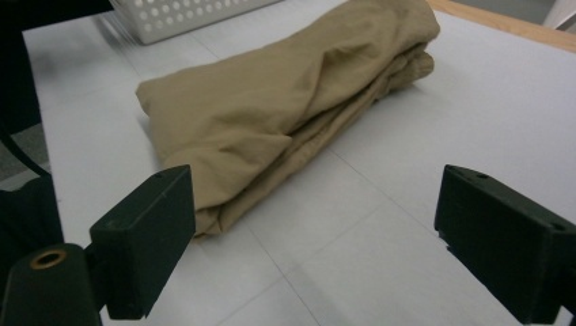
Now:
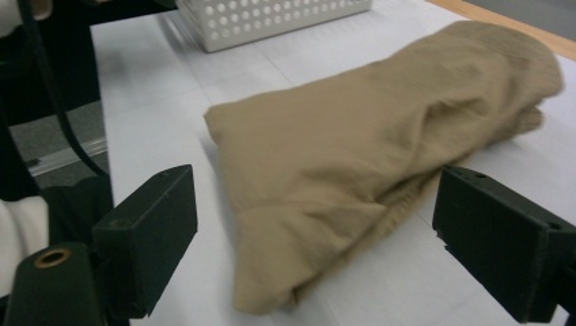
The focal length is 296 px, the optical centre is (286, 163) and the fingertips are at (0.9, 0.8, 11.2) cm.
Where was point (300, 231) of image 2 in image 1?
[214, 163]
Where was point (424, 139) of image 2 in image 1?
[324, 81]
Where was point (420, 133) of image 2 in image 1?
[318, 75]
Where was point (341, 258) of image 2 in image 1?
[259, 188]
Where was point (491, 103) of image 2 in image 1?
[380, 48]
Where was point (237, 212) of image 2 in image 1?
[162, 161]
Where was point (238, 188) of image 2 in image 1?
[163, 141]
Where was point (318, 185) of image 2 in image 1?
[232, 128]
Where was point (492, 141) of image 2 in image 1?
[396, 87]
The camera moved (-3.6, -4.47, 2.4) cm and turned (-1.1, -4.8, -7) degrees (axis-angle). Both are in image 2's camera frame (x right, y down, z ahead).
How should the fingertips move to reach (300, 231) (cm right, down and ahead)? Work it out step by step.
In image 1: (214, 163)
Lens distortion: small
With the camera's turn undone = (214, 163) rotated by (1.1, 4.8, 7) degrees = (241, 150)
Parallax in y = 150 - 231 = -81 px
Pixels from centre = 150 - 163 = -13 px
Depth = (focal length * move down - pixels from centre * move ahead) / parallax = (296 * (-4.47) - (-13) * 2.4) / (-81) = (-1323.12 - (-31.2)) / (-81) = -1291.92 / (-81) = 15.9 cm
Right of the camera = (x - centre x) * depth / focal length = (300 - 286) * 15.9 / 296 = 0.8 cm
Down from the camera = (y - centre y) * depth / focal length = (231 - 163) * 15.9 / 296 = 3.7 cm
Offset = (right, down, depth) - fingertips = (0.8, 3.7, 15.9) - (0.9, 0.8, 11.2) = (-0.1, 2.9, 4.7) cm
Between the fingers? no
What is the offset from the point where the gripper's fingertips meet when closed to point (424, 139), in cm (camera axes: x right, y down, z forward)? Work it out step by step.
In image 1: (324, 81)
Lens distortion: small
With the camera's turn undone = (324, 81) rotated by (1.1, 4.8, 7) degrees = (360, 80)
Parallax in x = 360 - 424 = -64 px
Pixels from centre = 360 - 286 = 74 px
Depth = (focal length * move right - pixels from centre * move ahead) / parallax = (296 * (-3.6) - 74 * 2.4) / (-64) = (-1065.6 - 177.6) / (-64) = -1243.2 / (-64) = 19.4 cm
Right of the camera = (x - centre x) * depth / focal length = (424 - 286) * 19.4 / 296 = 9.0 cm
Down from the camera = (y - centre y) * depth / focal length = (139 - 163) * 19.4 / 296 = -1.6 cm
Offset = (right, down, depth) - fingertips = (9.0, -1.6, 19.4) - (0.9, 0.8, 11.2) = (8.1, -2.4, 8.2) cm
Between the fingers? no
